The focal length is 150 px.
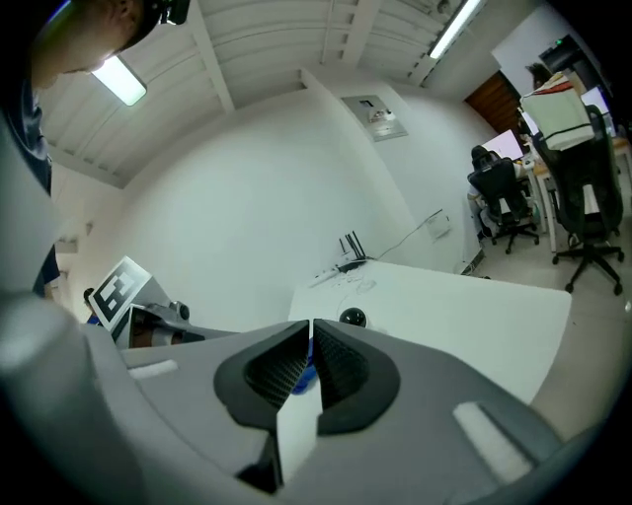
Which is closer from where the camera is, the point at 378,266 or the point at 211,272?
the point at 378,266

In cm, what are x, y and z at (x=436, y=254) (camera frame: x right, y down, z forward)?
(105.9, 5.0, 106.5)

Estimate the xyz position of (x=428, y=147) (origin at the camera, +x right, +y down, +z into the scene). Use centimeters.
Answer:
(115.7, -102.1, 111.1)

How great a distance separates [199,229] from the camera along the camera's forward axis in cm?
108.1

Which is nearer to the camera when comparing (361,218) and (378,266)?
(378,266)

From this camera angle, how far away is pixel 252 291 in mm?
1118

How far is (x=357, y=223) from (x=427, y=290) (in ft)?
3.013

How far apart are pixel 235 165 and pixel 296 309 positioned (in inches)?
49.31

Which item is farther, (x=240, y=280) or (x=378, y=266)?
(x=240, y=280)

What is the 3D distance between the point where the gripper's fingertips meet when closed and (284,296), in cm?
110.6

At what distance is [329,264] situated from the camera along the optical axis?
46.82 inches

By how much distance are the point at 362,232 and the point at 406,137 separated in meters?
1.024

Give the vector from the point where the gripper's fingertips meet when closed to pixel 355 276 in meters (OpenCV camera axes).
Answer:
(0.242, 0.100, 0.701)

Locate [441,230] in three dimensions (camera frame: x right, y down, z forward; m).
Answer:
(1.121, -0.164, 1.062)

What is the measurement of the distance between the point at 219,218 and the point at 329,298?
3.440 ft

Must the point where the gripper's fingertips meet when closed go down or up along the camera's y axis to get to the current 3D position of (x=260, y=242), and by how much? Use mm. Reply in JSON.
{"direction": "up", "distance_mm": 108}

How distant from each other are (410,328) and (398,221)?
3.699 ft

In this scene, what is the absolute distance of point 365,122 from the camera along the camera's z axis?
1.039 metres

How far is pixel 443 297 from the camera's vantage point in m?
0.303

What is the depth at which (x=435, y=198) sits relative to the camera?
3.561 feet

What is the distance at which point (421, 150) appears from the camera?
109.4cm

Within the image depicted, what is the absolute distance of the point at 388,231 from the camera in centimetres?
125.0

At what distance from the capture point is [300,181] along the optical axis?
1.179 metres

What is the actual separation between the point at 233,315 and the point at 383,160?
5.776ft

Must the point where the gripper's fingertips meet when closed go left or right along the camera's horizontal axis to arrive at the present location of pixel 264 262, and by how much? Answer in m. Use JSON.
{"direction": "left", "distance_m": 0.369}
